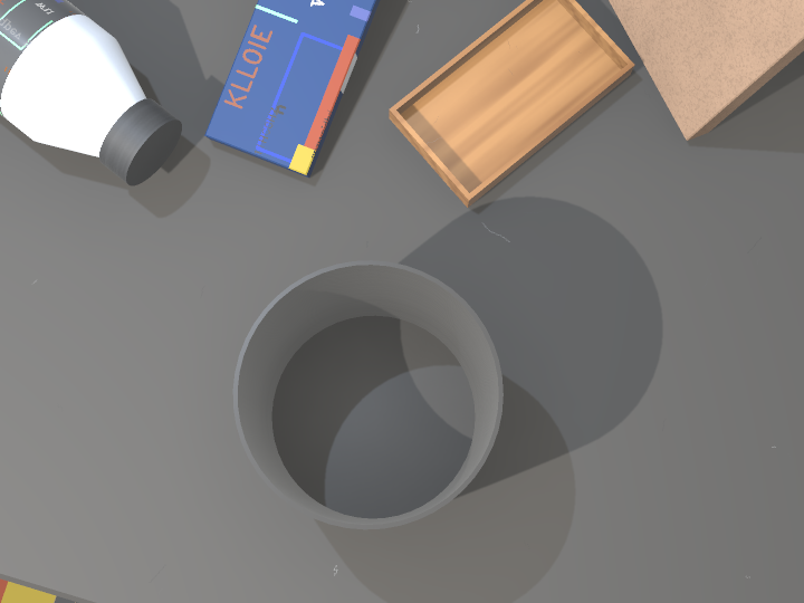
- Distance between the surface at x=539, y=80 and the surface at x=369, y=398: 14.0 centimetres
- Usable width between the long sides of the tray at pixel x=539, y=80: 4.3 centimetres
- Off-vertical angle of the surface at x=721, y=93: 19 degrees
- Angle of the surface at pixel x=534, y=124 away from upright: 90 degrees
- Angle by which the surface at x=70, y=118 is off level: 42 degrees
